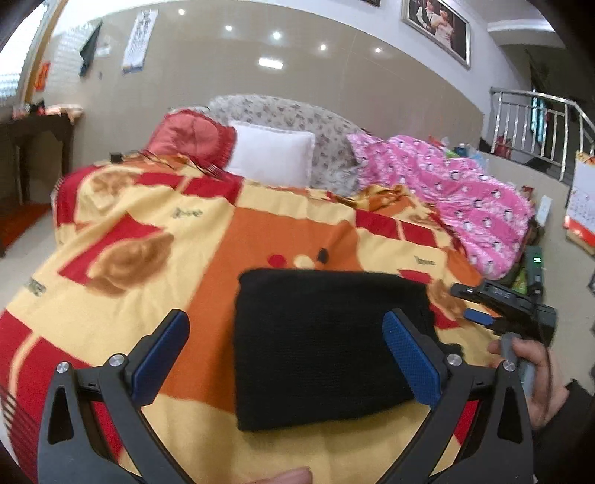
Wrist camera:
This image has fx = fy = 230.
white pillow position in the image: (272, 156)
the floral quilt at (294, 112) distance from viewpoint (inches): 41.2
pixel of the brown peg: no brown peg in view
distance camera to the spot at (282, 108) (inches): 40.8
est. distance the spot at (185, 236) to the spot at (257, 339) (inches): 8.6
